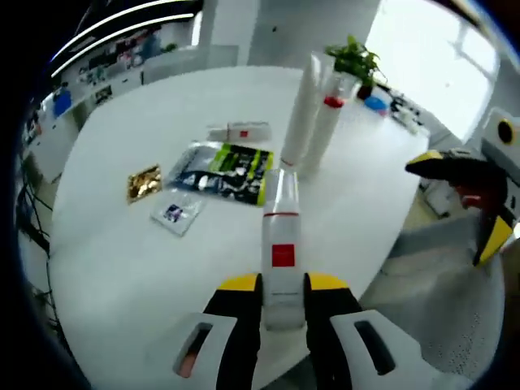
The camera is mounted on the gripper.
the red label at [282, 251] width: 0.015 meters
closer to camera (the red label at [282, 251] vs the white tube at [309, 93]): the red label
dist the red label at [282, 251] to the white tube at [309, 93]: 0.160 meters
